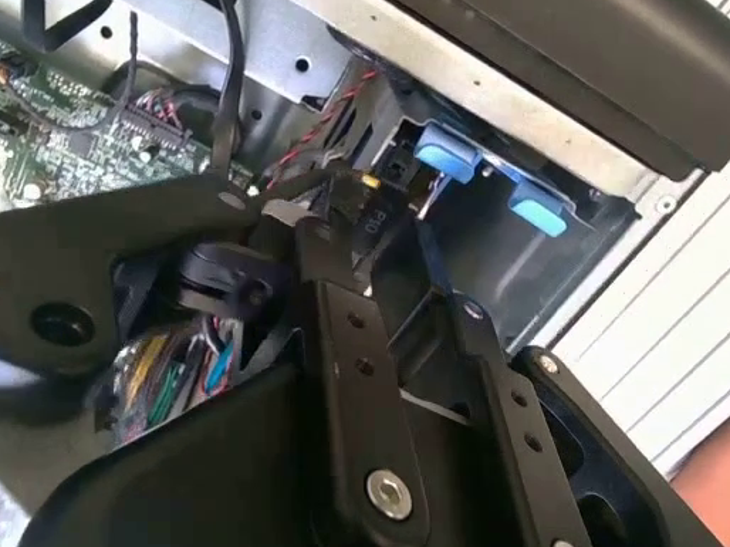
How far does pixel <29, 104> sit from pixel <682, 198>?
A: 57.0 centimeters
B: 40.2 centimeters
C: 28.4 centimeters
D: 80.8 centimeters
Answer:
C: 28.4 centimeters
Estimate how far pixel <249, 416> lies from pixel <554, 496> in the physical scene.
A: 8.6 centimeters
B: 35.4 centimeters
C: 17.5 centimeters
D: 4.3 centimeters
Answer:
D: 4.3 centimeters
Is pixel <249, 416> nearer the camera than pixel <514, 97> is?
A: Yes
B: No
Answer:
A: Yes
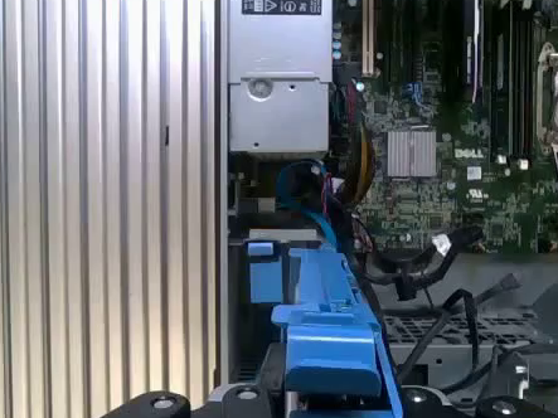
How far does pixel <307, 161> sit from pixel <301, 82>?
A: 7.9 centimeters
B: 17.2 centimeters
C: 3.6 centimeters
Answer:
A: 7.9 centimeters
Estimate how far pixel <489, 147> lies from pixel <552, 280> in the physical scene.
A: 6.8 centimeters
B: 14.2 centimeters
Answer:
B: 14.2 centimeters
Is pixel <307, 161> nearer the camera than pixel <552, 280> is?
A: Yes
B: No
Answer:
A: Yes
